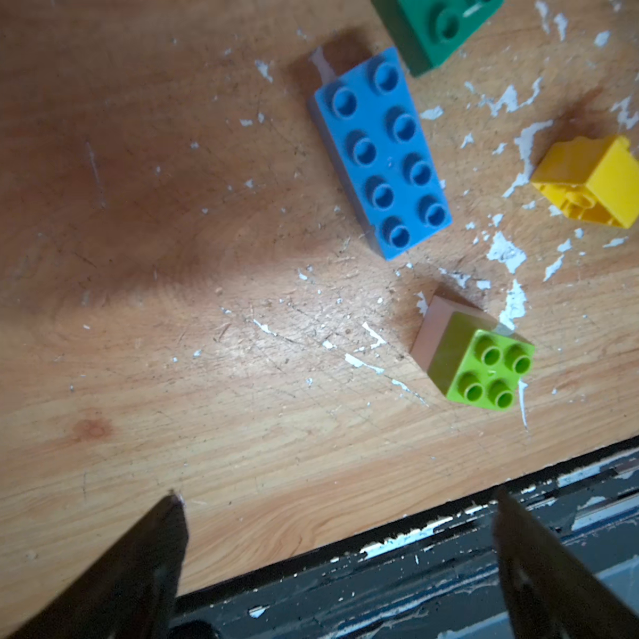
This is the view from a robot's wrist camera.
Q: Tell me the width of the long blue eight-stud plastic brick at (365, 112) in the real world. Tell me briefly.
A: Around 3.4 cm, I'd say.
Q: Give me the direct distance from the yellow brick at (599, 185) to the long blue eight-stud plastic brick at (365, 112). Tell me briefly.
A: 9.6 cm or so.
